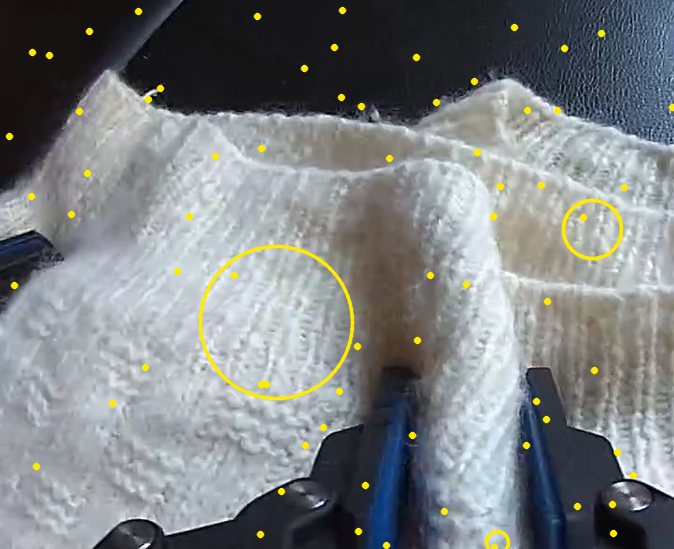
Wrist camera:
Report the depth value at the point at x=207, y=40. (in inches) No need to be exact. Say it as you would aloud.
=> eleven inches
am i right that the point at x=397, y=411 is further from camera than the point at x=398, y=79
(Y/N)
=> N
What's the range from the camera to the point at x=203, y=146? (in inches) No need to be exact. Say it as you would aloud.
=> seven inches
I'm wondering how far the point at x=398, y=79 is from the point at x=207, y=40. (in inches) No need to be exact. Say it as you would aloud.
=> five inches
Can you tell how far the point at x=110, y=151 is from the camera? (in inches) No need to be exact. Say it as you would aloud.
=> seven inches
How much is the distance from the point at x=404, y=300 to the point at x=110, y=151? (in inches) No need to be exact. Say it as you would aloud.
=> five inches
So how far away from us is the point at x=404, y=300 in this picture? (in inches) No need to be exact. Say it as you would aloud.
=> five inches
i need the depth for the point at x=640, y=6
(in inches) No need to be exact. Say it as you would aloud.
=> eight inches
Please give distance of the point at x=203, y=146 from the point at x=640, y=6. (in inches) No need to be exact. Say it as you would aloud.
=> seven inches
